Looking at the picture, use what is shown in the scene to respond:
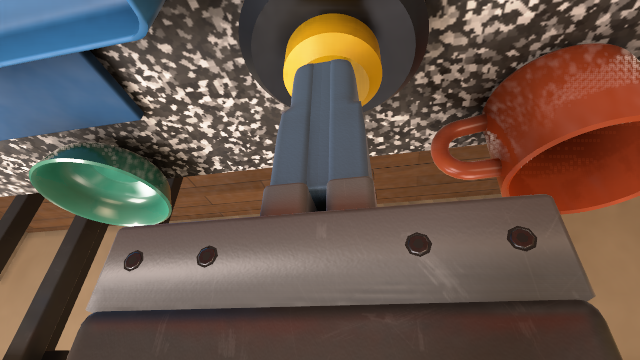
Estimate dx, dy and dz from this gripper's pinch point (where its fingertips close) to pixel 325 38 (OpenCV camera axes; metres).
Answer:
(-0.003, -0.026, 0.003)

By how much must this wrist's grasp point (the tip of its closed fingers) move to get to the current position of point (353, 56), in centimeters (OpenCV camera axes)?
(0.9, -2.0, 0.5)

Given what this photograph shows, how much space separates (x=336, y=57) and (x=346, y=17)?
0.064 feet

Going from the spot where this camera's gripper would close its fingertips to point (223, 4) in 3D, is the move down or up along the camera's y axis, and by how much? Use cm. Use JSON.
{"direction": "up", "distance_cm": 6.0}

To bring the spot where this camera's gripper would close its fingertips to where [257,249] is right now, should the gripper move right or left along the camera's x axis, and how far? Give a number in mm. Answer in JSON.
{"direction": "left", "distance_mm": 18}

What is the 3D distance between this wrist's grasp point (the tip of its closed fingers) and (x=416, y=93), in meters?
0.107

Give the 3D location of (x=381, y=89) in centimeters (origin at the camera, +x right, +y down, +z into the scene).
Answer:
(3.2, -4.6, 17.0)

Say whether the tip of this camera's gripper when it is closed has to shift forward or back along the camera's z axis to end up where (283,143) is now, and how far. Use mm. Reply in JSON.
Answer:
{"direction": "back", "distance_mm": 35}

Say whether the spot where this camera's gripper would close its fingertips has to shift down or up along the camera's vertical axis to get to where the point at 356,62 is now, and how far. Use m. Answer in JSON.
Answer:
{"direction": "up", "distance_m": 0.018}

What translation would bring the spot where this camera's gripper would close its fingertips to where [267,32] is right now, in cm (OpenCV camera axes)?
(-2.8, -3.5, 1.8)

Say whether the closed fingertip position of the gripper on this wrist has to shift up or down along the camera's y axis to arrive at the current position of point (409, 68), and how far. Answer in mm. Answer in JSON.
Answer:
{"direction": "up", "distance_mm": 24}

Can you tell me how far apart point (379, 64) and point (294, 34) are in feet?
0.128

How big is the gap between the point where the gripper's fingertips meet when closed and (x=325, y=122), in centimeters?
3.5

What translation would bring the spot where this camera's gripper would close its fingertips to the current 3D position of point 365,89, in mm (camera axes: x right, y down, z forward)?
(15, -10, 17)

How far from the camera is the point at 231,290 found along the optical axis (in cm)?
6.5

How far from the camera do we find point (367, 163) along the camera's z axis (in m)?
0.085

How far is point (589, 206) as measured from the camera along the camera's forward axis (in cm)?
21.0

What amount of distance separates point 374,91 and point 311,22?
40 millimetres

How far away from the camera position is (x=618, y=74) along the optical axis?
162 millimetres

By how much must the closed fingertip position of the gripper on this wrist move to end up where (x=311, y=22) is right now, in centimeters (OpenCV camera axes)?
(-0.8, -3.6, 1.0)
